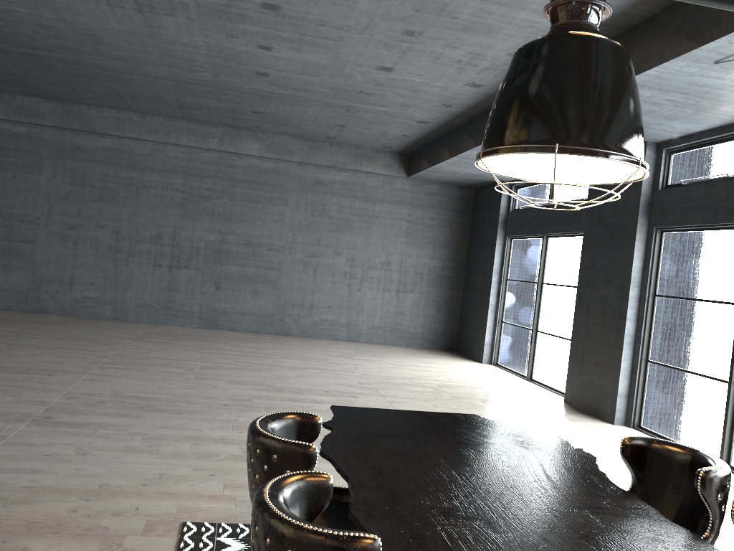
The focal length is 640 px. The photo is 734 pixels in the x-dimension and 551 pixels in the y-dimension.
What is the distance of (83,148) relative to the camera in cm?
1310

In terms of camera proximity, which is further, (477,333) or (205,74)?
(477,333)

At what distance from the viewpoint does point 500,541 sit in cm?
201

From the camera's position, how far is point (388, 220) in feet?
47.2

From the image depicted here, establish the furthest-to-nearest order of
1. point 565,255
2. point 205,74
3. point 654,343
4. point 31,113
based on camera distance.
point 31,113 → point 565,255 → point 205,74 → point 654,343

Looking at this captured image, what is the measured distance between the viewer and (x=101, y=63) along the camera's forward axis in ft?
31.7

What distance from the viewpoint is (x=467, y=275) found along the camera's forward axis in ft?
47.9

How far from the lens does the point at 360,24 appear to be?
22.7ft

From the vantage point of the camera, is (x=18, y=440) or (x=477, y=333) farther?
(x=477, y=333)

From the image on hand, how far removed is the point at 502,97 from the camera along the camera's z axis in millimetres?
2276

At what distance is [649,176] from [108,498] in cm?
750

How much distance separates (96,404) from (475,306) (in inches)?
355

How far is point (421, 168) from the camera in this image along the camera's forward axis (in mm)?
13251

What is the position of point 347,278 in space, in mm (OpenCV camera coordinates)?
(-442, 216, 14242)

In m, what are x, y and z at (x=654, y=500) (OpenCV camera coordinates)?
(1.29, 1.04, 2.87)

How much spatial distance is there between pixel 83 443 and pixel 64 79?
793 cm

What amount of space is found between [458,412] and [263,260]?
22.8 ft

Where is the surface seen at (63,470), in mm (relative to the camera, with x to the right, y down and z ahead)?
(-2222, 1472, 4654)

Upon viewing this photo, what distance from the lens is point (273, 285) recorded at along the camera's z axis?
13.9m

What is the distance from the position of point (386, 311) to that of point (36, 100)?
8.48 metres

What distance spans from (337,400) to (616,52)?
6480 mm

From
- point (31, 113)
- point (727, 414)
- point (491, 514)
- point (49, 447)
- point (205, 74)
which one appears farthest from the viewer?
point (31, 113)

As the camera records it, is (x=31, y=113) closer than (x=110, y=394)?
No
